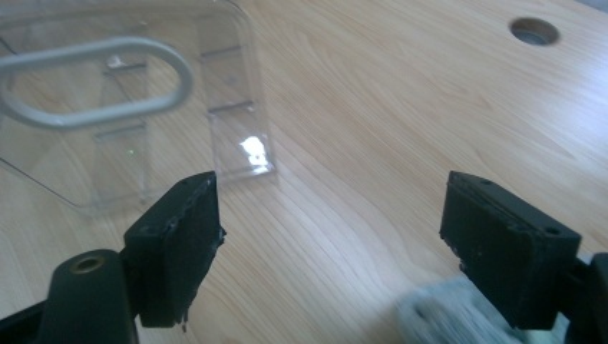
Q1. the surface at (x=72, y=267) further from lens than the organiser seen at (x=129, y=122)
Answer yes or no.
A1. No.

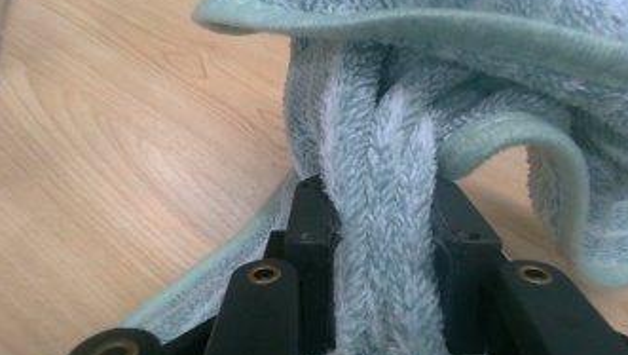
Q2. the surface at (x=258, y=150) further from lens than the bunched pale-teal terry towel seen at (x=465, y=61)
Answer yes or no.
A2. Yes.

